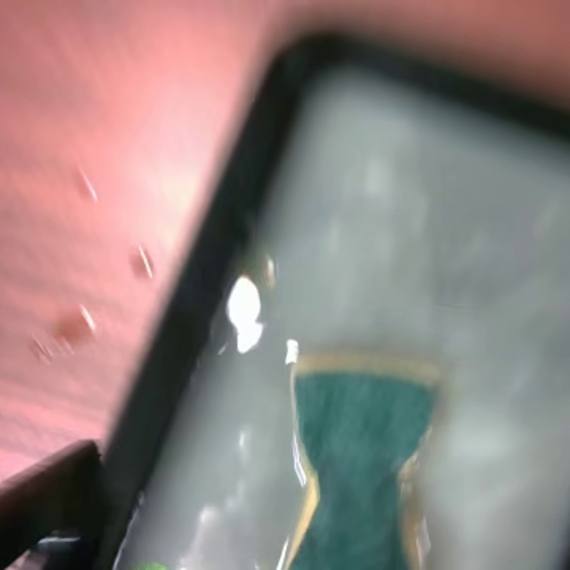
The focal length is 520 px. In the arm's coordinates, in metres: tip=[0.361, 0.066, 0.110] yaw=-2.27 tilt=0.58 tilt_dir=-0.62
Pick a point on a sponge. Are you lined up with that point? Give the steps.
Sponge: pixel (360, 452)
Spot straight below the gripper: (369, 401)
Error right in the image ≈ -0.004 m
Error up in the image ≈ -0.020 m
Image right, in the arm's axes = (cos(yaw), sin(yaw)) = (cos(-2.27), sin(-2.27)) = (-0.644, -0.765)
Image up, in the arm's axes = (-sin(yaw), cos(yaw)) = (0.765, -0.644)
Move = error right * image right + error up * image up = -0.004 * (-0.644, -0.765) + (-0.020) * (0.765, -0.644) = (-0.013, 0.016) m
New position = tip + move = (0.361, 0.066) + (-0.013, 0.016) = (0.348, 0.082) m
Distance to move = sqrt((-0.013)^2 + 0.016^2) = 0.021 m
Lined up (within 0.02 m)? 0.021 >= 0.02, so no
